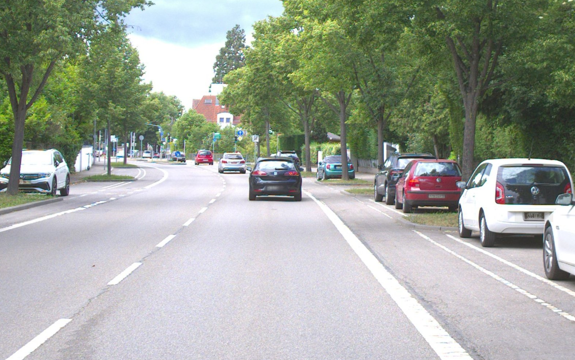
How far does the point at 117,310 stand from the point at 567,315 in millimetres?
4376

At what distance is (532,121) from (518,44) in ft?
17.5

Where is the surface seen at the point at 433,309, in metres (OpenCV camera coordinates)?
(1.47, 1.29, 12.55)

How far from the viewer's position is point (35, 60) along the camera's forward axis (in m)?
35.9

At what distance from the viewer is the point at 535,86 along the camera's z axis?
27440 millimetres

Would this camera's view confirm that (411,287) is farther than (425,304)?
Yes

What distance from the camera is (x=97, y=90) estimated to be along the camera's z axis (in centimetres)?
6657

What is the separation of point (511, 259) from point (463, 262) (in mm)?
990

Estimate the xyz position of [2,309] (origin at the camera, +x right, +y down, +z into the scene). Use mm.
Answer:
(-2780, 1254, 12159)

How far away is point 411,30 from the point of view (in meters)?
29.1

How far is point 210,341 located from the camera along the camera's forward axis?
10.2 meters

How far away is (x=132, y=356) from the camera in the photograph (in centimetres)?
943

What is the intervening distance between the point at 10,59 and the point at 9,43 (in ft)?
1.64

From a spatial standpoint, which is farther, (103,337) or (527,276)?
(527,276)

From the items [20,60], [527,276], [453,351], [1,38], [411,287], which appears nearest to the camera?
[453,351]

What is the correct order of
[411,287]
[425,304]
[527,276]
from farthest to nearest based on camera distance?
[527,276] > [411,287] > [425,304]

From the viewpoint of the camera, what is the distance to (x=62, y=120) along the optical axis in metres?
56.4

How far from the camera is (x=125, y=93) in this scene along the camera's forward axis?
66.5m

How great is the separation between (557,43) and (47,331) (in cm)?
1585

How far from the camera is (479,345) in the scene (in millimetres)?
10130

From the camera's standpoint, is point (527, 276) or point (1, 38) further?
point (1, 38)

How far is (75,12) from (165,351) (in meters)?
27.1

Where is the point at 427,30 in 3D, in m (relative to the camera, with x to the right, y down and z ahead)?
(3.31, -3.49, 29.33)
